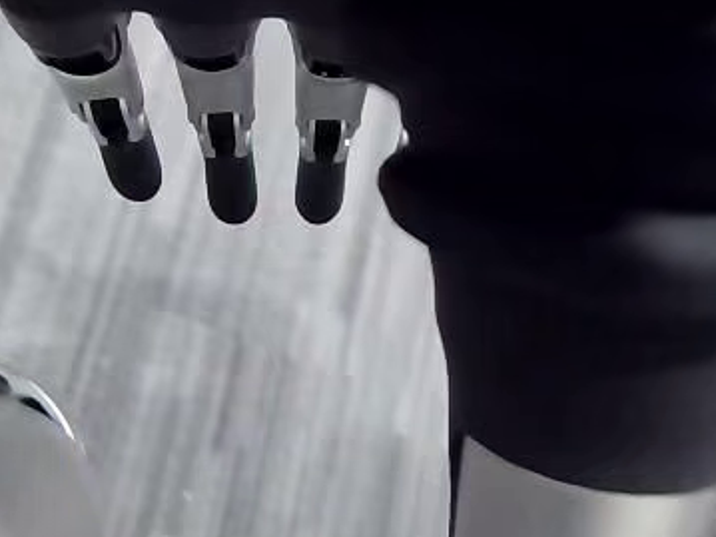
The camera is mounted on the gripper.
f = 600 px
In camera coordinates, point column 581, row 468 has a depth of 9.7 cm.
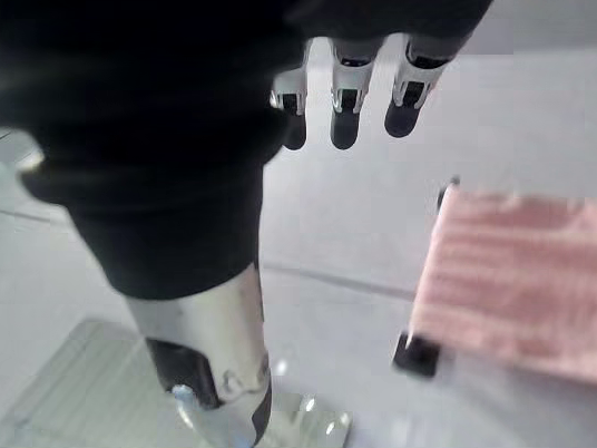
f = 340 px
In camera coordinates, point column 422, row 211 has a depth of 80.9 cm.
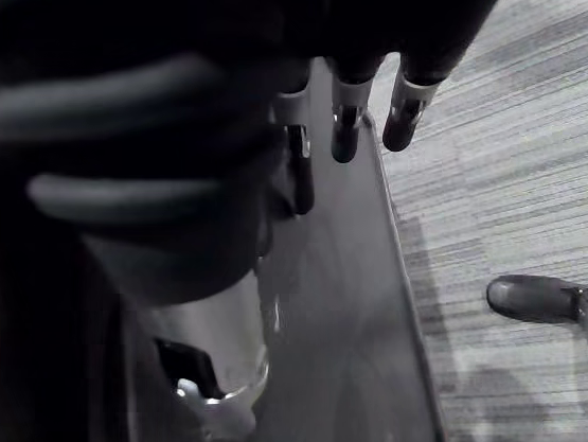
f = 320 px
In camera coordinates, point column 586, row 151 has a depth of 47.9 cm.
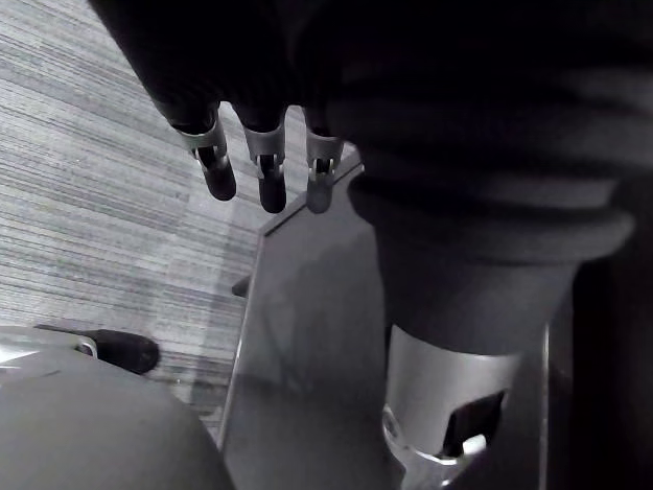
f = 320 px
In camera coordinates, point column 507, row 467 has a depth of 8.6 cm.
